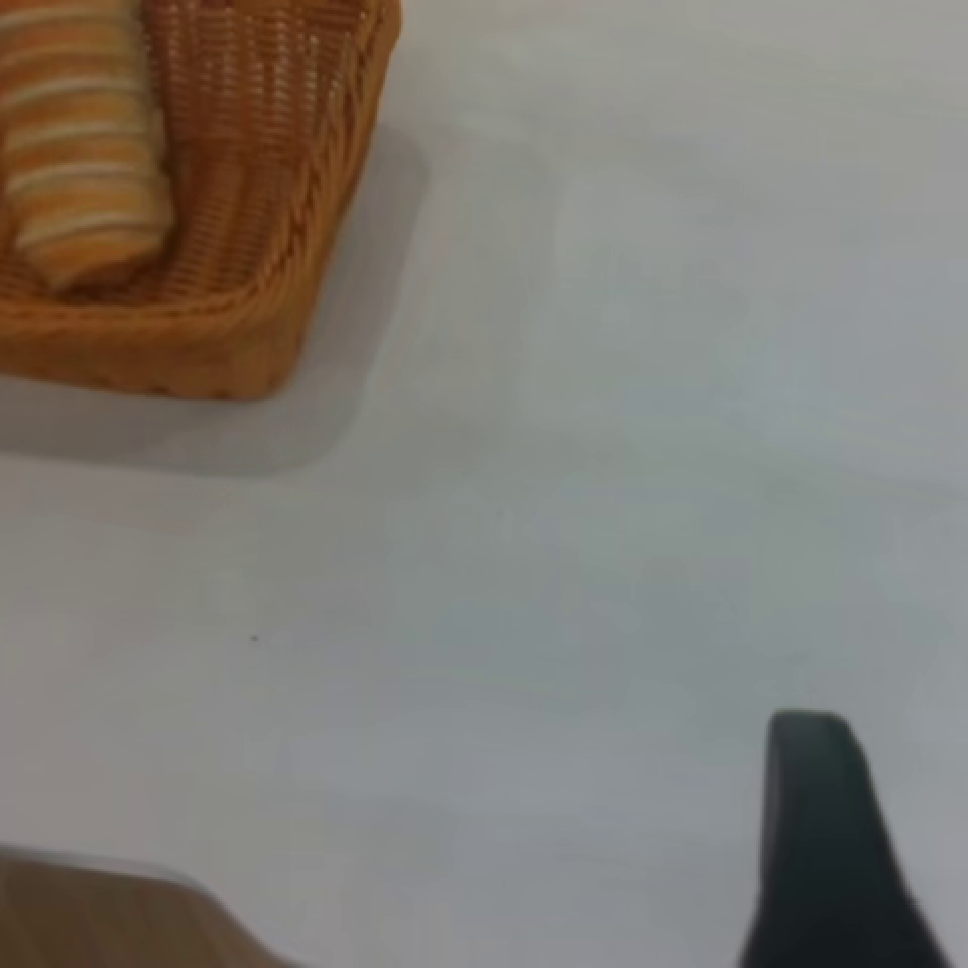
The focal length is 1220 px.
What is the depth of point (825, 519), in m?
0.49
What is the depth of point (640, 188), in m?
0.58
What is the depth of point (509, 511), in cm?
49.1
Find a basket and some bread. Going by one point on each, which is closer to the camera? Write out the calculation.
Basket: pixel (269, 85), depth ≈ 56.1 cm
Bread: pixel (77, 111), depth ≈ 50.2 cm
Comparison: 50.2 < 56.1
Closer: bread
